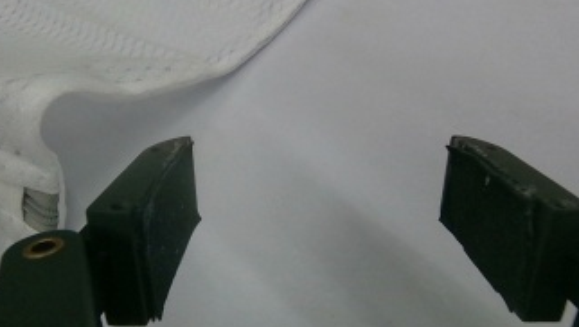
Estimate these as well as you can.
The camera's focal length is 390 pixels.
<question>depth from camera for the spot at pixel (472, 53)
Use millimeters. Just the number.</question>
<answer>174</answer>
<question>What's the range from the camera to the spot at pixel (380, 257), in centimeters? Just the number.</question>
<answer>13.5</answer>
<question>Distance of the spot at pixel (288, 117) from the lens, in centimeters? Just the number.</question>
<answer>16.8</answer>
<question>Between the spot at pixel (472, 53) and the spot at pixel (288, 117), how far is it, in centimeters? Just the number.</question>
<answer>8.9</answer>
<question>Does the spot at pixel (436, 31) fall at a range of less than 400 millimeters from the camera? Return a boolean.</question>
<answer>true</answer>
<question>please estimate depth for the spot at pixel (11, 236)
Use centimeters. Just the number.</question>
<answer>14.3</answer>
